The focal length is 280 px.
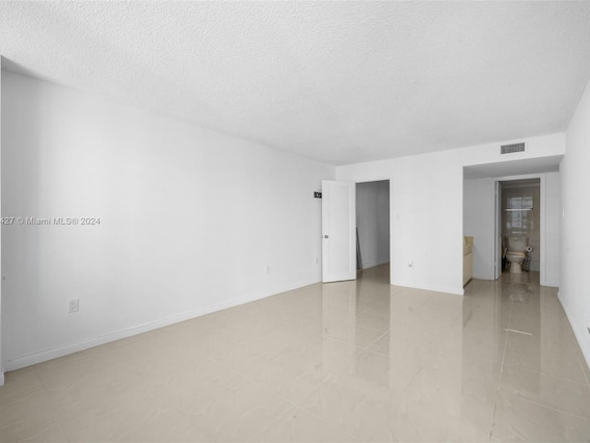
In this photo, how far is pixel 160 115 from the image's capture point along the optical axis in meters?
3.30

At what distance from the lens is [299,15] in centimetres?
165

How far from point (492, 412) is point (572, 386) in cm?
81

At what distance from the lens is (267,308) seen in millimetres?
3971

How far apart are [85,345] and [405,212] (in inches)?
196

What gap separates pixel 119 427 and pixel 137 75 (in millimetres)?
2591

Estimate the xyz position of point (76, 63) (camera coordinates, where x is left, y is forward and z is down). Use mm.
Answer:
(1737, 2252, -1252)

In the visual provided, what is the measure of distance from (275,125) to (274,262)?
223 centimetres

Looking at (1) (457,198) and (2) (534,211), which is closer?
(1) (457,198)

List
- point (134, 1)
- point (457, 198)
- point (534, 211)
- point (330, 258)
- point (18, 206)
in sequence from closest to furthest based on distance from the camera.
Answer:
point (134, 1)
point (18, 206)
point (457, 198)
point (330, 258)
point (534, 211)

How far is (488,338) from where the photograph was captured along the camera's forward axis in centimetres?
286

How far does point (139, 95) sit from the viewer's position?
277 centimetres

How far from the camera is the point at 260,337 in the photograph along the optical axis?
299cm

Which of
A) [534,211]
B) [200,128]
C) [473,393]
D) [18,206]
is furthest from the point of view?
[534,211]

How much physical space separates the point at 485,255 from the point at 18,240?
23.6ft

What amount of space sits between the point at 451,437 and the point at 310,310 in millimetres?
2402

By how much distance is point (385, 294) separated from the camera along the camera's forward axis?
15.2 feet

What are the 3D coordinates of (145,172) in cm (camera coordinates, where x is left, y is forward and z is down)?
(168, 319, -56)

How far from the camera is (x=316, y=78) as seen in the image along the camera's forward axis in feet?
7.81

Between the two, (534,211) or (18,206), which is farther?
(534,211)

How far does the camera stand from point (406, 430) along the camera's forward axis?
162 cm

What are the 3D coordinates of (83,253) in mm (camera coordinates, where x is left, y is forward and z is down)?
(2043, 2740, 307)

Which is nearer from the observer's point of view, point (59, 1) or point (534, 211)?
point (59, 1)
